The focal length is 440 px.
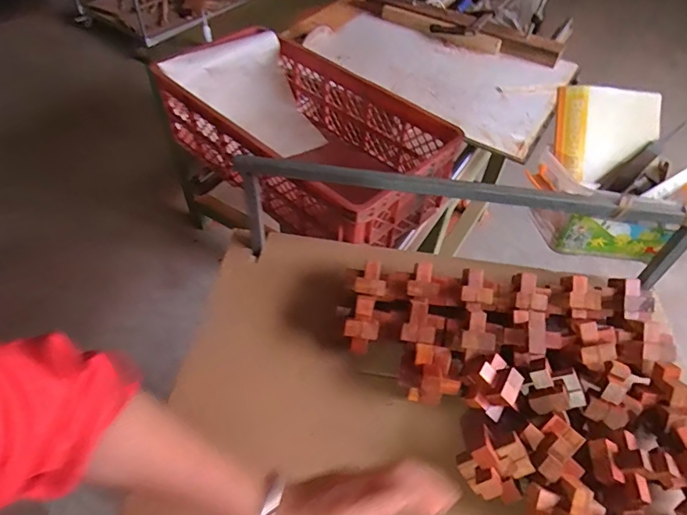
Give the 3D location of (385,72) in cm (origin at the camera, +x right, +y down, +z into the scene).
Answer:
(12.7, -56.2, 134.9)

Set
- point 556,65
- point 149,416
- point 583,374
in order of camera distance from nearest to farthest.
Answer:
1. point 149,416
2. point 583,374
3. point 556,65

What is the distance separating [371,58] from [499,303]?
0.992 meters

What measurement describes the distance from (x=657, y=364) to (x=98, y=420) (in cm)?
66.9

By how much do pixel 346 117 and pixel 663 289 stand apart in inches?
58.61

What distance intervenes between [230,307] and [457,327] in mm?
364

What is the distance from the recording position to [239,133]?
35.31 inches

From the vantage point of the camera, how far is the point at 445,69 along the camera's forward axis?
1.337 meters

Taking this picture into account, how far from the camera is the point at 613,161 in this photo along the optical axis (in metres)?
0.736

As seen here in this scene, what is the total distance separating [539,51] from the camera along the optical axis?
1.362 metres

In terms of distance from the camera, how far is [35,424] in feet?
0.994

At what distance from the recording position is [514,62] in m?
1.335

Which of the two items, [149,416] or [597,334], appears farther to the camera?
[597,334]

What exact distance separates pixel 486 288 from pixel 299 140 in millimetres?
627

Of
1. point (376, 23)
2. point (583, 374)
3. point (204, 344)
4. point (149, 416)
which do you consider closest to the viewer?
point (149, 416)

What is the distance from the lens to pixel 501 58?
4.416 feet

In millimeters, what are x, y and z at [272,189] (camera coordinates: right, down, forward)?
(-141, -136, 884)

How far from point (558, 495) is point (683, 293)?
164.0 centimetres

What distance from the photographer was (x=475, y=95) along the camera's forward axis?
4.066ft

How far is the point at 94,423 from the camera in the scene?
0.346 m

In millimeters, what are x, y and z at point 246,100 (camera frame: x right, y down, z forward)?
(-250, -405, 1140)

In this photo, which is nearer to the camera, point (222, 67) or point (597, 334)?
point (597, 334)
